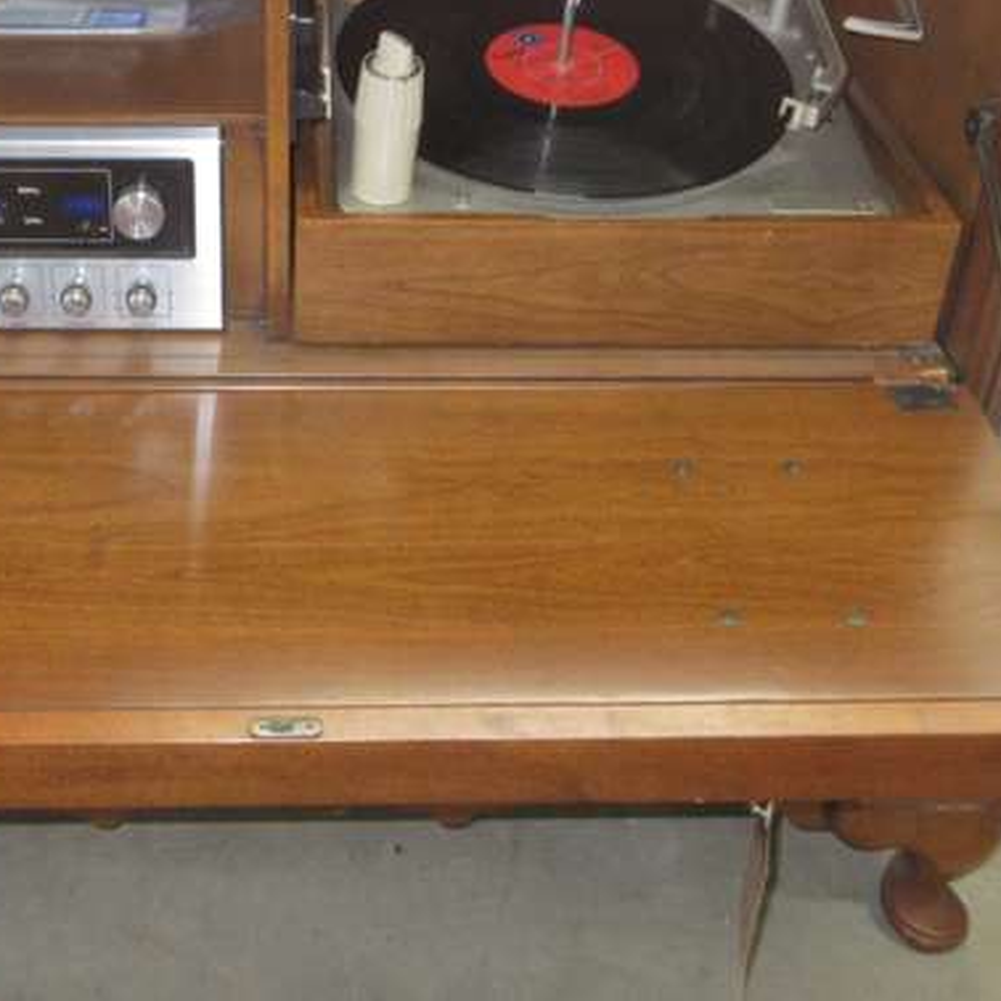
What's the biggest dimension of the white cylindrical adapter? Reply in plain English.
Best guess, 0.11 m.
Ignore everything else; how wide is the white cylindrical adapter? Reply in plain English.
It's about 0.04 m across.
